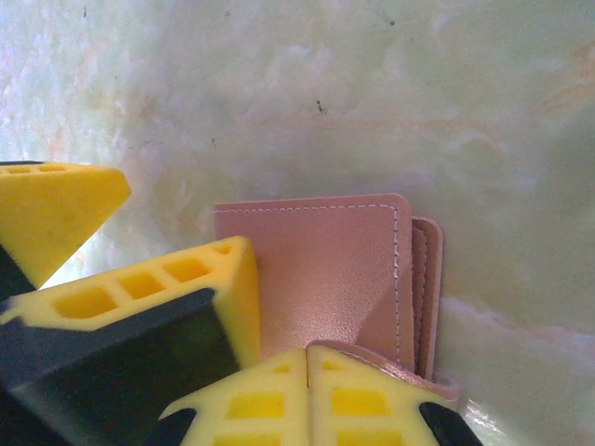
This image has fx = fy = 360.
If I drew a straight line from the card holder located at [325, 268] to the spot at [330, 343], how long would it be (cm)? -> 2.1 cm
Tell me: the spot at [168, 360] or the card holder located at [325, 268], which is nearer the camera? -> The spot at [168, 360]
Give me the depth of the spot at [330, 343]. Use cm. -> 10.3 cm
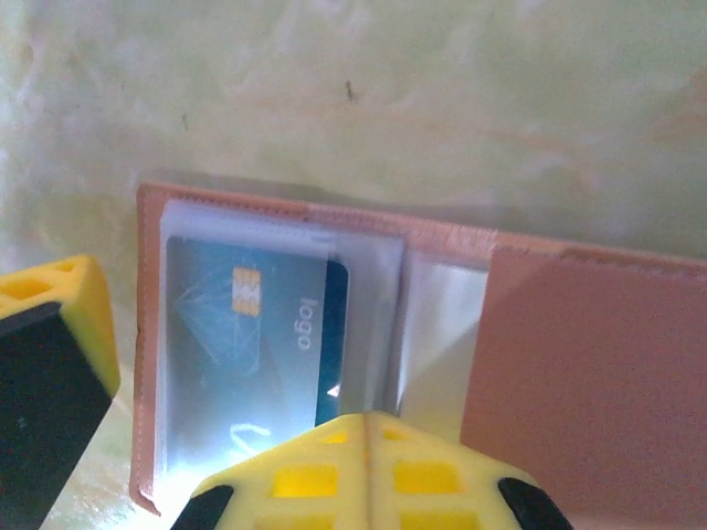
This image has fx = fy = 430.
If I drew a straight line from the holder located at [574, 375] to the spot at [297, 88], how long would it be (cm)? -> 8.7 cm
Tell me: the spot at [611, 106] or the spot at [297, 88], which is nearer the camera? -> The spot at [611, 106]
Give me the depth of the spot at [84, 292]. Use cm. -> 10.8 cm
